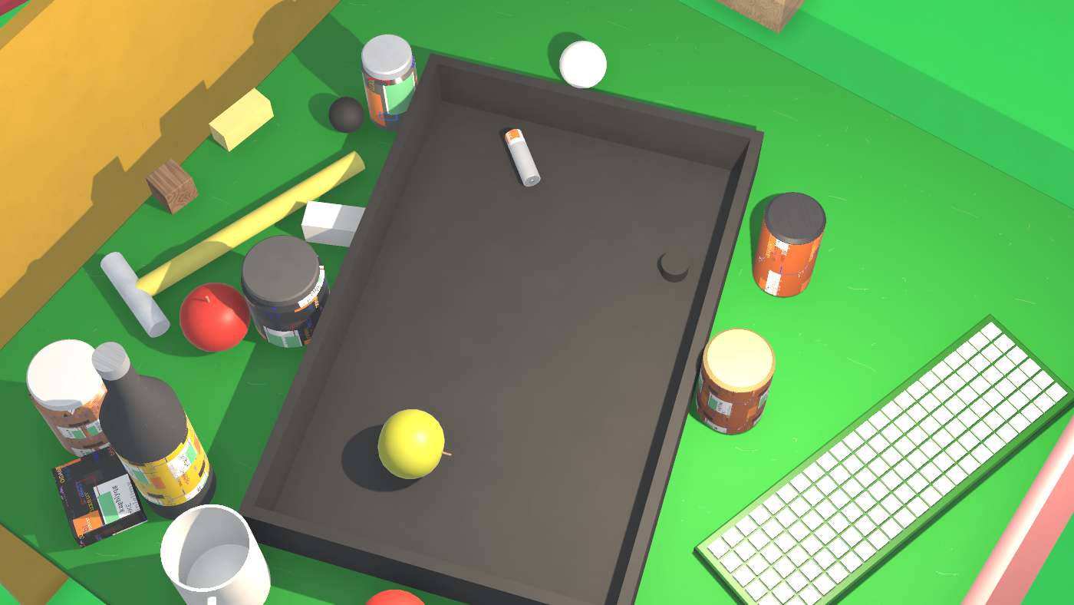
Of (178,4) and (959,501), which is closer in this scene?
(959,501)

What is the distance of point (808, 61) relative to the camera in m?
2.804

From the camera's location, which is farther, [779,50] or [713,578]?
[779,50]

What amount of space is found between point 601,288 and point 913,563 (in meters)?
0.451

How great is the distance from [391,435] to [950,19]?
1.672 metres

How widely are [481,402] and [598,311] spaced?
17.1 centimetres

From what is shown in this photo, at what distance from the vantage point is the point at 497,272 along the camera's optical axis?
176.9 cm

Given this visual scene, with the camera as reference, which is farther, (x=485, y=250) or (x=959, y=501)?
(x=485, y=250)

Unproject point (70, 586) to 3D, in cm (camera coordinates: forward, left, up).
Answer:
(234.6, 70.1, -42.7)

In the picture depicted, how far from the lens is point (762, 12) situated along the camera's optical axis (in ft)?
9.230

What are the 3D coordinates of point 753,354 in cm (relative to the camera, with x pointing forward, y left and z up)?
(159.5, -22.1, -5.3)

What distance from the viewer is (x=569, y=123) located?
1.849 meters

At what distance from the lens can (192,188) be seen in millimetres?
1811

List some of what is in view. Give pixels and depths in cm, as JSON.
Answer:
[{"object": "jar", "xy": [69, 395], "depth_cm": 156.0}]

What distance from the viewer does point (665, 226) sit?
70.74 inches

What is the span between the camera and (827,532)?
159.9cm

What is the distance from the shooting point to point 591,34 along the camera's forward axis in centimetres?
193.7

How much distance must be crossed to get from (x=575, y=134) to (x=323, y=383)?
1.421 feet
